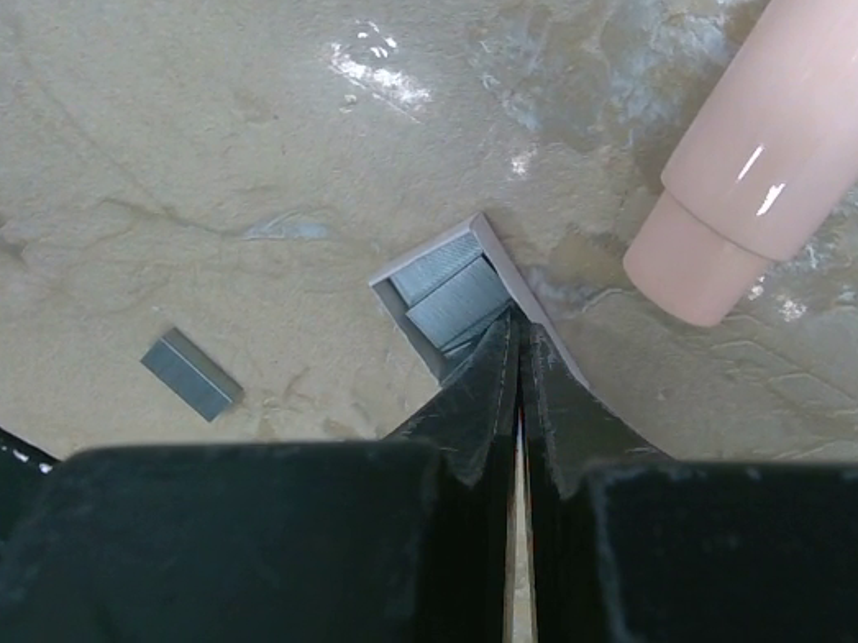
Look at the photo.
> The loose grey staple strip @ column 192, row 374 is how far from the glossy pink cylindrical handle @ column 826, row 69? No need to be exact. Spell it out.
Seventeen centimetres.
> What is the longest dimension of the loose grey staple strip? No need to be exact. Spell it out.
Three centimetres.
> As seen in the photo, which lies farther from the camera: the loose grey staple strip or the glossy pink cylindrical handle?
The loose grey staple strip.
